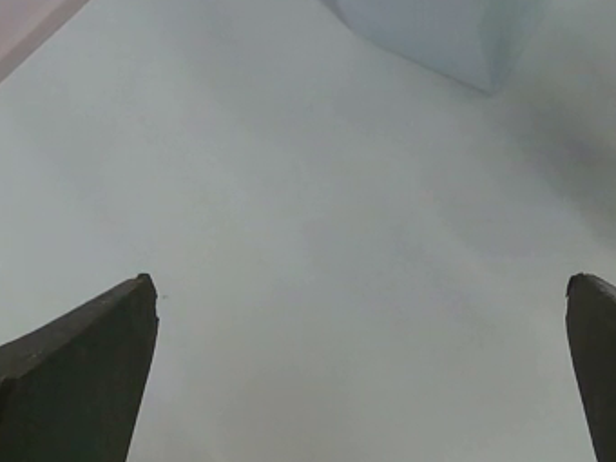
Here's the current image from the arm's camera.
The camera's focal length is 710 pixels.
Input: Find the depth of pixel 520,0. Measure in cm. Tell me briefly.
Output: About 40.4 centimeters.
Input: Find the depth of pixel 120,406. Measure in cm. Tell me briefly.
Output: About 13.1 centimeters.
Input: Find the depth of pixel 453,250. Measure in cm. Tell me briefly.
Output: About 43.7 centimeters.
